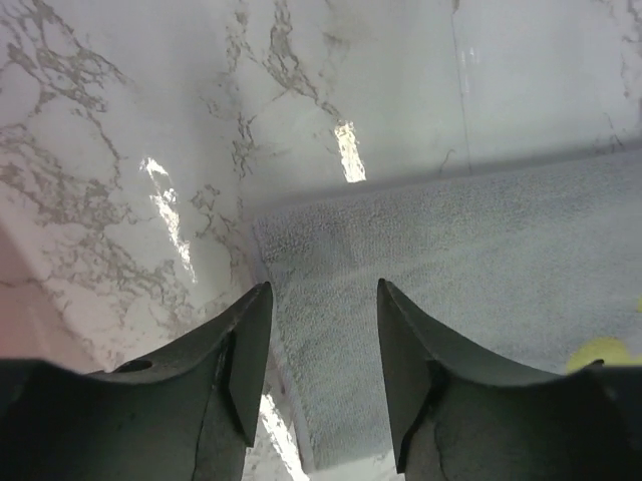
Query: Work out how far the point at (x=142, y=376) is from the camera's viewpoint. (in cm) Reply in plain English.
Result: Along the camera's viewing axis, the point at (x=142, y=376) is 6cm out.
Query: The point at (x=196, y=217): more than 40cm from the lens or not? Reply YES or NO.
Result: NO
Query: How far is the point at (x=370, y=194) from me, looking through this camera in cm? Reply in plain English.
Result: The depth of the point at (x=370, y=194) is 18cm.
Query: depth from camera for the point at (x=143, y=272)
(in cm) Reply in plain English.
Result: The distance between the lens and the point at (x=143, y=272) is 17cm.
